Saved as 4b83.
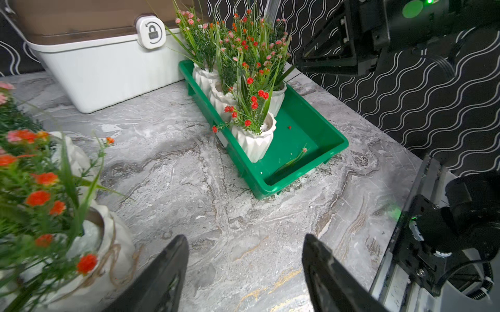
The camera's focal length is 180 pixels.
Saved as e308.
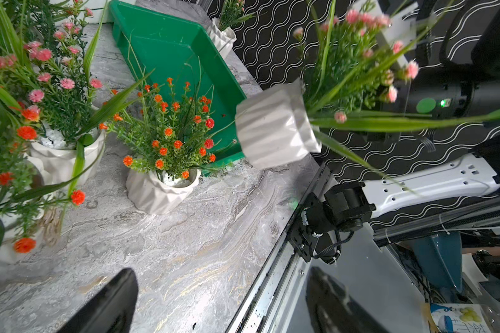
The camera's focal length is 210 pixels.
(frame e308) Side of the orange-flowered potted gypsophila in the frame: left.
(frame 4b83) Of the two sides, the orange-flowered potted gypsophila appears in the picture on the left.
